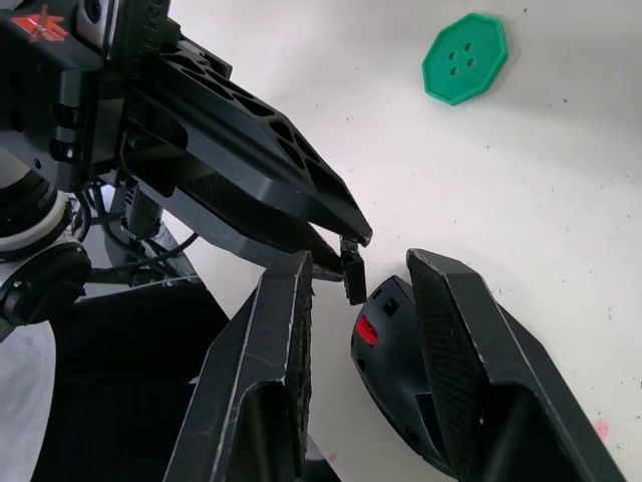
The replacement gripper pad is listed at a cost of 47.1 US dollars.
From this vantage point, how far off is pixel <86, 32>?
10.0 cm.

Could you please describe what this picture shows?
The picture shows black gripper jaws and another black mechanical gripper above a pale surface, on which lie a green octagonal piece with holes and a dark, rounded object with a red part.

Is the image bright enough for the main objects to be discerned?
Yes, the scene is brightly lit and the main objects are clearly discernible.

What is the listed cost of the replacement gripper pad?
The listed cost of the replacement gripper pad is 47.1 US dollars.

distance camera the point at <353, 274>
10.4 cm.

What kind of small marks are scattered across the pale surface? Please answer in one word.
Specks

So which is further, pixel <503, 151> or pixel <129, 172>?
Pixel <503, 151>.

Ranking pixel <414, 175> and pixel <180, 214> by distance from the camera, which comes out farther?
Pixel <414, 175>.

